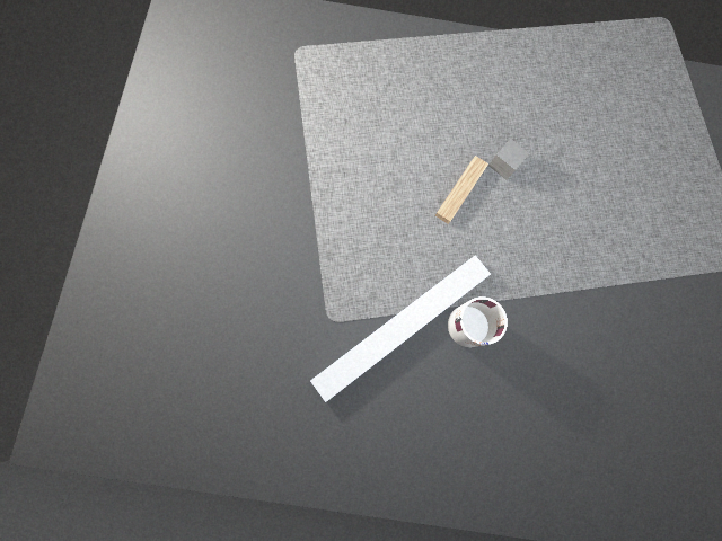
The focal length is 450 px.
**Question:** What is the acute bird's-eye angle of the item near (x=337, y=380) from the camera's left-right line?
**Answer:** 37 degrees

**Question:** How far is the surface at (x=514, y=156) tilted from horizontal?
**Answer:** 0 degrees

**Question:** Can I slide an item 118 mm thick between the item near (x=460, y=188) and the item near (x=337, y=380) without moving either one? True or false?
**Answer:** false

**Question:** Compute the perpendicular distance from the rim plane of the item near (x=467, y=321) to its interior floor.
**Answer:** 63 mm

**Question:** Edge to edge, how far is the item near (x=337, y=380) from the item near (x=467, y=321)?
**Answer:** 9 mm

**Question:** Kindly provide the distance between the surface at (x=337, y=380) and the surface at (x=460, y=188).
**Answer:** 325 mm

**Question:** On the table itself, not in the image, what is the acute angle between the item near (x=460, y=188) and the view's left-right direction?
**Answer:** 56 degrees

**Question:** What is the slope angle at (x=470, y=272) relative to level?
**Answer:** 0 degrees

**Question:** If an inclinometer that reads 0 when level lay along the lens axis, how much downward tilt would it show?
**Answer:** 77 degrees

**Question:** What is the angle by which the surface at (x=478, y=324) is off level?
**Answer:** 0 degrees

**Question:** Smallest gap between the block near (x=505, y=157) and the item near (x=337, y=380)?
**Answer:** 136 mm

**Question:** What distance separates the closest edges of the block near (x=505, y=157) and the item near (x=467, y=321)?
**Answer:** 201 mm

